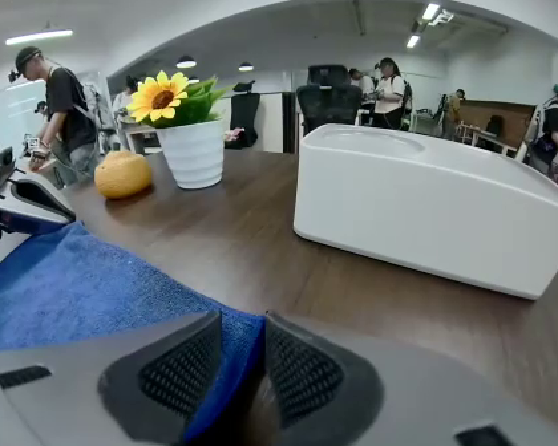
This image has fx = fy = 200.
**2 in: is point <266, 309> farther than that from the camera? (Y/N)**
Y.

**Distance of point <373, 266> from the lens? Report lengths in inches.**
6 in.

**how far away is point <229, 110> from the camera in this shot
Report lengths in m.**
2.49 m.

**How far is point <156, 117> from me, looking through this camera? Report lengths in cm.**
19 cm.

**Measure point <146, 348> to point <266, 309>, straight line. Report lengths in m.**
0.08 m.

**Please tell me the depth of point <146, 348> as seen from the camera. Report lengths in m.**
0.06 m.

